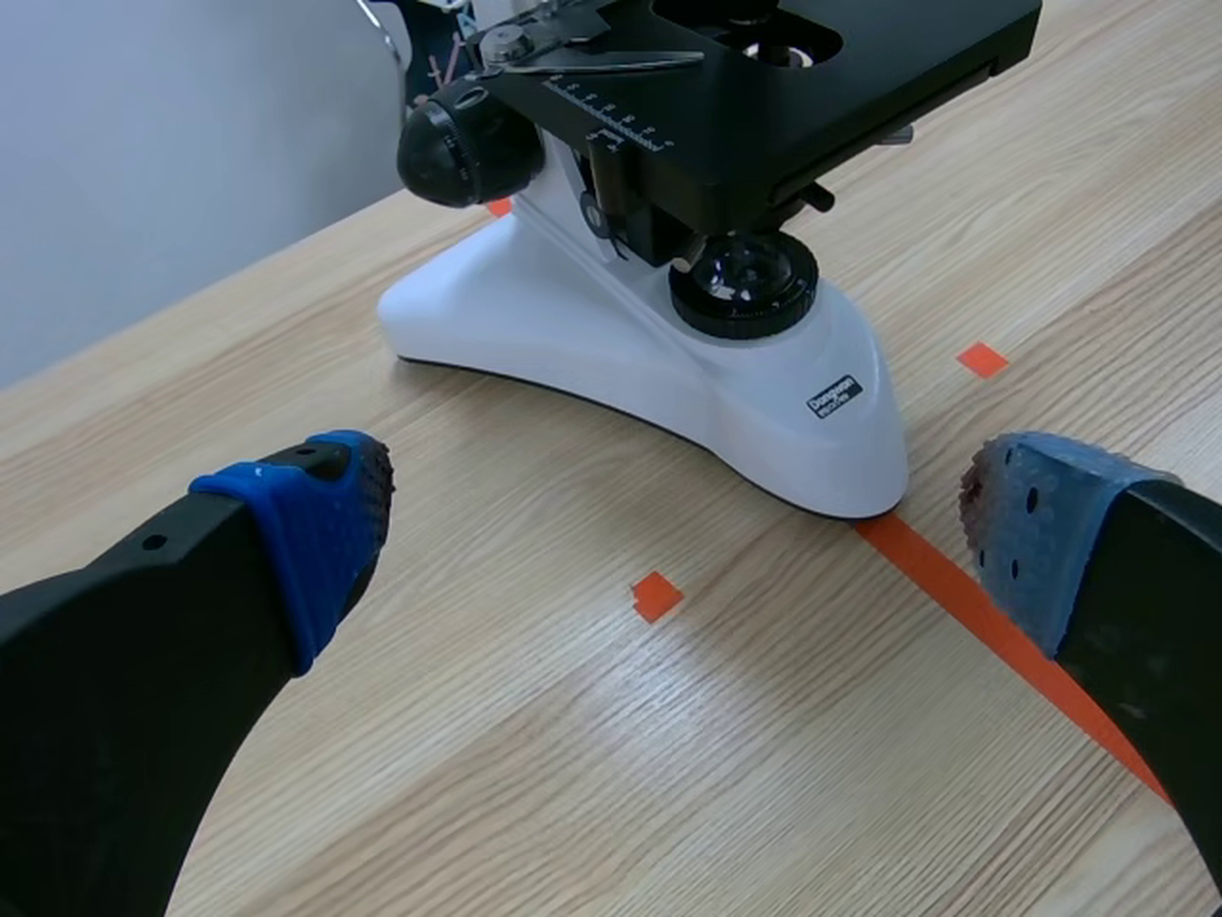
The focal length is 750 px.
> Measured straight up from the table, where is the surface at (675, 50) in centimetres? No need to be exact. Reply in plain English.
Measured up from the table, the surface at (675, 50) is at 19 centimetres.
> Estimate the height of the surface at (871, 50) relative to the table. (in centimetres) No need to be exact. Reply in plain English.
The surface at (871, 50) is 18 centimetres above the table.
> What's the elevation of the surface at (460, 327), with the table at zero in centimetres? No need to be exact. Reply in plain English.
Measured up from the table, the surface at (460, 327) is at 4 centimetres.
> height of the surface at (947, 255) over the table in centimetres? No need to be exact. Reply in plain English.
The surface at (947, 255) is 0 centimetres above the table.
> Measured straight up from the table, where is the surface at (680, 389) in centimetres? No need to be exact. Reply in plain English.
The surface at (680, 389) is 5 centimetres above the table.
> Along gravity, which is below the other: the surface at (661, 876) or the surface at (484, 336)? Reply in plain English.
Of the surface at (661, 876) and the surface at (484, 336), the surface at (661, 876) is lower.
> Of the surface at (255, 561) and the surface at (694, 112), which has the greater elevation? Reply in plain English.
Of the surface at (255, 561) and the surface at (694, 112), the surface at (255, 561) is higher.
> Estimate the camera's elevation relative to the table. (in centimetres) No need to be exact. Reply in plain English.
The camera is 30 centimetres above the table.
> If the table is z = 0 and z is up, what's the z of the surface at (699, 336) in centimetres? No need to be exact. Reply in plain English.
Measured up from the table, the surface at (699, 336) is at 7 centimetres.
